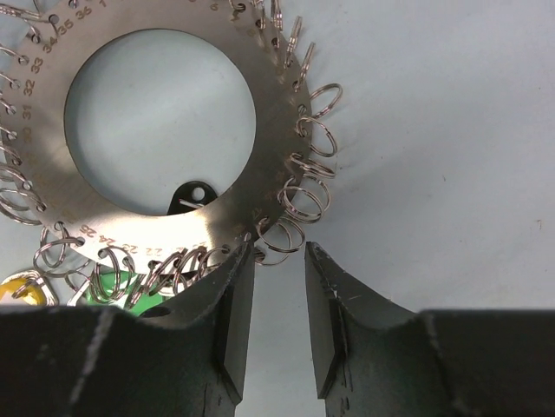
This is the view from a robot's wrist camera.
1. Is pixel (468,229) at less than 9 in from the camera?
Yep.
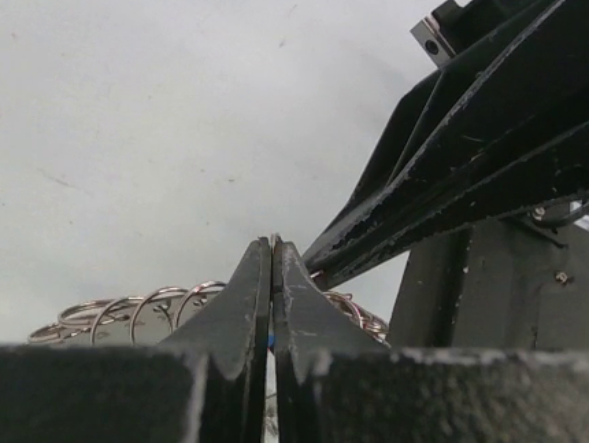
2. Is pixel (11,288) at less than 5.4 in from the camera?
Nope.
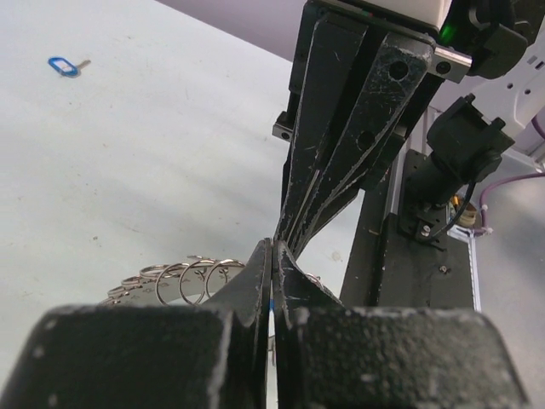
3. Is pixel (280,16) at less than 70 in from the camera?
Yep.
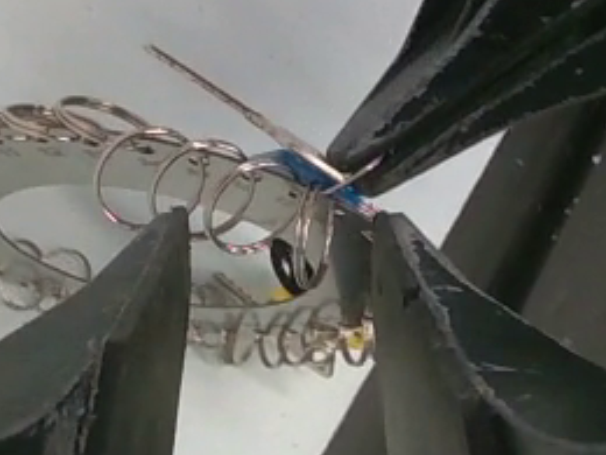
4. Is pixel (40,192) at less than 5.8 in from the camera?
Nope.
